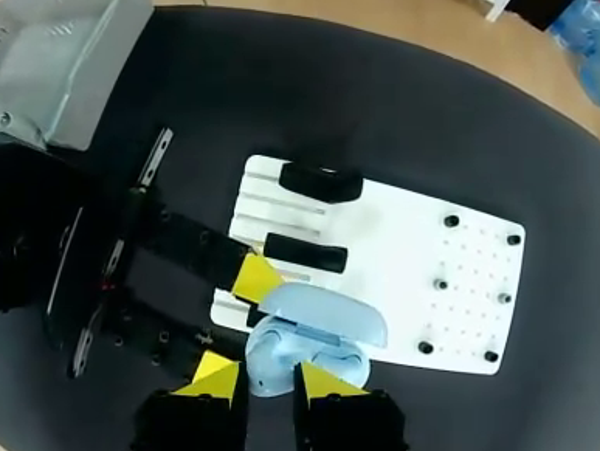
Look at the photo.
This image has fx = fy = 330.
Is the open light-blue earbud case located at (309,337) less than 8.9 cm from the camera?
no

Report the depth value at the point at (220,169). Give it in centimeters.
30.5 cm

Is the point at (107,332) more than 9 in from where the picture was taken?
no

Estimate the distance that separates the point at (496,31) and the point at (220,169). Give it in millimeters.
1664 mm

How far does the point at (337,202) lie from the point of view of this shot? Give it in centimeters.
27.3 cm

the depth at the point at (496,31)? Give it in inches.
47.2 in

